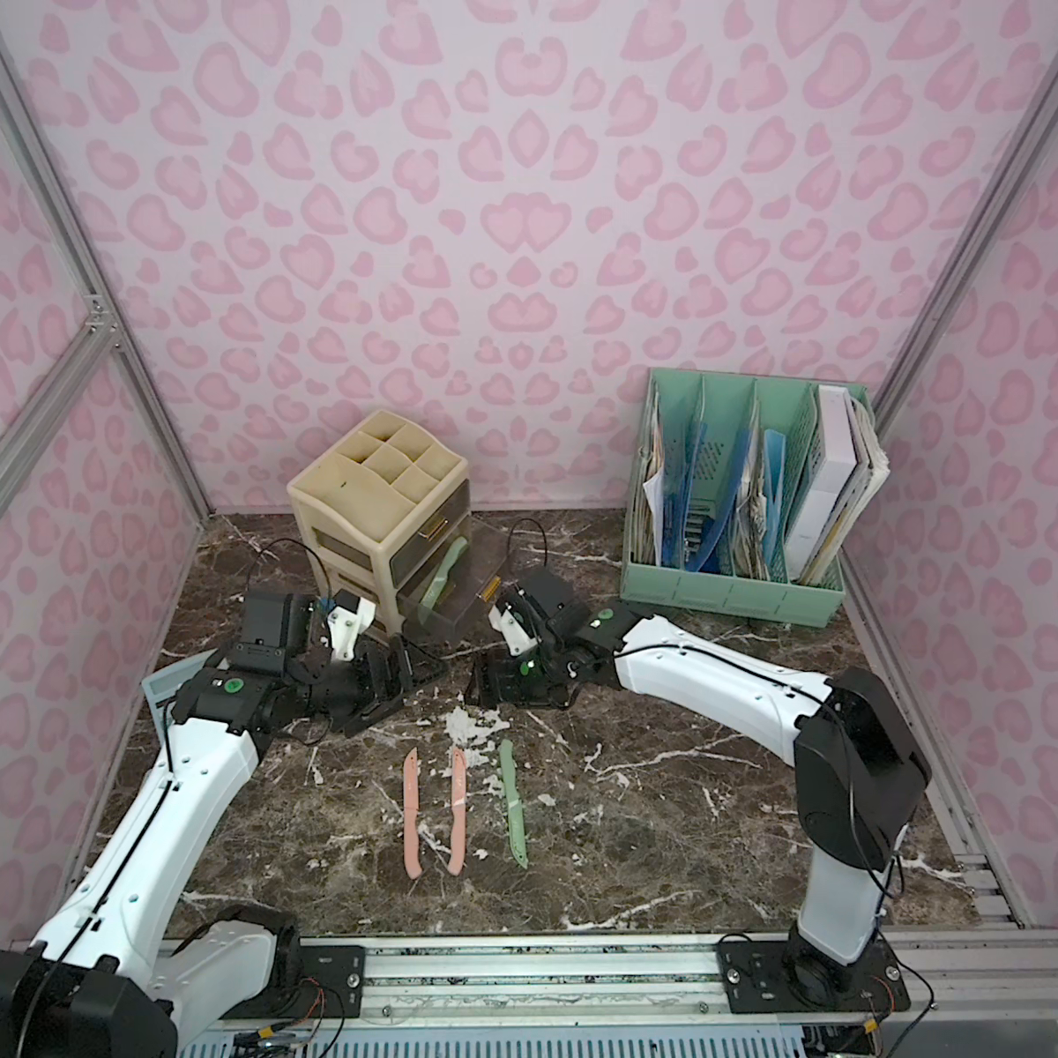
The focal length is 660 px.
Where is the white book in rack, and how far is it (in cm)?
(846, 465), 93.7 cm
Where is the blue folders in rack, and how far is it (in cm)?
(682, 465), 98.6 cm
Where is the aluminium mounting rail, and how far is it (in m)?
(639, 985), 0.760 m
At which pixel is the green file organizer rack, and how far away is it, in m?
(742, 487), 0.951 m
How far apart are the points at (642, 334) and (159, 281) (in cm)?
71.2
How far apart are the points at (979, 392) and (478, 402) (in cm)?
72.6
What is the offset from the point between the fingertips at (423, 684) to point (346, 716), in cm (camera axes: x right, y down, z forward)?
-7.3, 2.0, -7.3
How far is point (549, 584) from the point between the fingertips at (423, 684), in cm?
19.3
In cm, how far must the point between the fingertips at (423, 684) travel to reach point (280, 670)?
20.0
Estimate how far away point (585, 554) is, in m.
1.170
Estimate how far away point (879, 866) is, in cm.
48.2
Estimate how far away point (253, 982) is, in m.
0.615
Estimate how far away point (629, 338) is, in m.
1.019
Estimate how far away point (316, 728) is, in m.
0.957
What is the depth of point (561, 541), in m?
1.190
